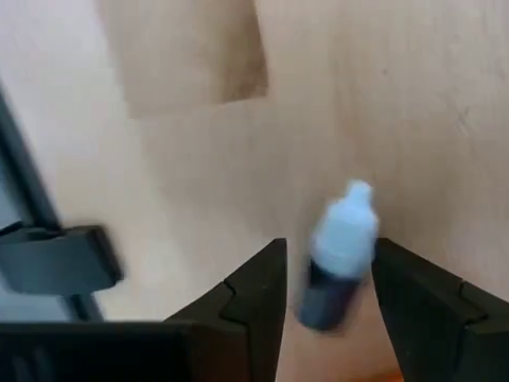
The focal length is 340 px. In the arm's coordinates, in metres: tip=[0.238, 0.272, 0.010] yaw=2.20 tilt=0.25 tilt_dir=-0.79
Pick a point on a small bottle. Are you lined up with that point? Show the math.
Small bottle: at (337, 255)
Spot straight below the gripper: (327, 251)
Offset right in the image ≈ 0.003 m
Offset up in the image ≈ 0.001 m
Image right, in the arm's axes = (cos(yaw), sin(yaw)) = (cos(2.20), sin(2.20)) = (-0.589, 0.808)
Image up, in the arm's axes = (-sin(yaw), cos(yaw)) = (-0.808, -0.589)
Move = offset right * image right + offset up * image up = 0.003 * (-0.589, 0.808) + 0.001 * (-0.808, -0.589) = (-0.003, 0.002) m
New position = tip + move = (0.238, 0.272) + (-0.003, 0.002) = (0.235, 0.274) m
Length of the move = sqrt((-0.003)^2 + 0.002^2) = 0.004 m
Lined up (within 0.02 m)? 0.004 < 0.02, so yes
